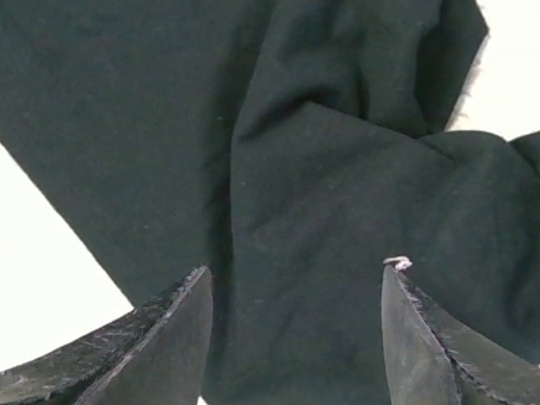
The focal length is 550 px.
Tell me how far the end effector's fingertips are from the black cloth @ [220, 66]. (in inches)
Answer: roughly 6.9 in
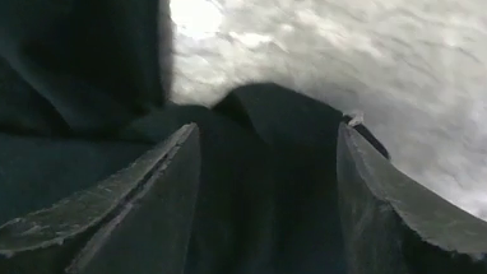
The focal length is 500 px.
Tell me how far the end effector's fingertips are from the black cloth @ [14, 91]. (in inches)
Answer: roughly 4.8 in
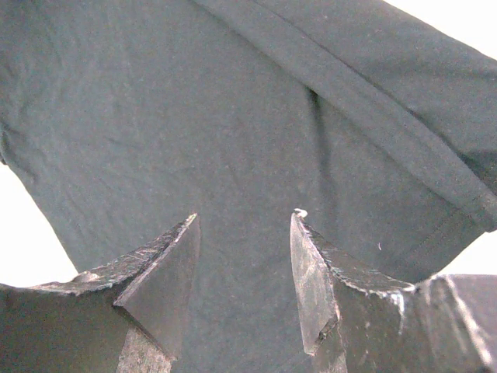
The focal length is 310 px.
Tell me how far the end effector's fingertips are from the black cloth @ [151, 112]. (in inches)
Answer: roughly 8.7 in
